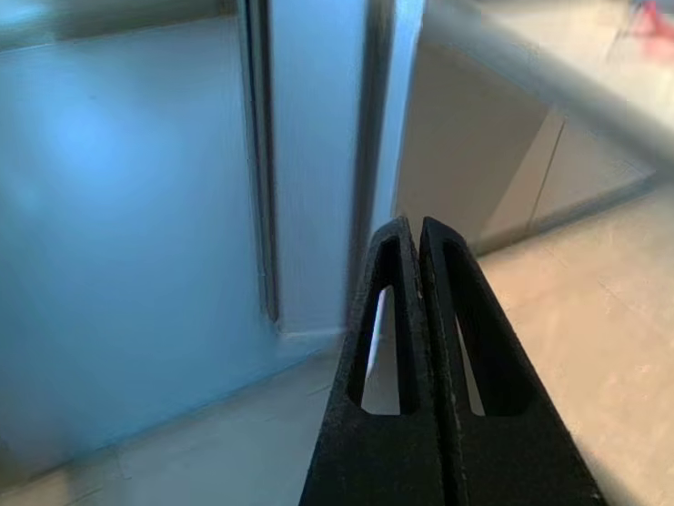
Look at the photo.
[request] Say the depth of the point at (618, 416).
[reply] 47.7 in
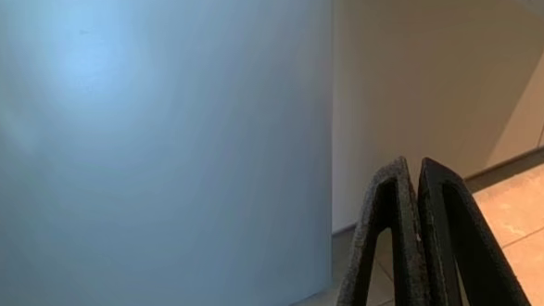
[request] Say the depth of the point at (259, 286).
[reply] 45.1 in
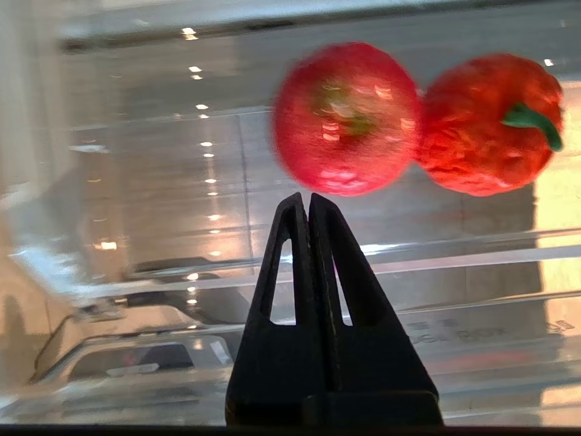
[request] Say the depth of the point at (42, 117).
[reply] 12.5 in
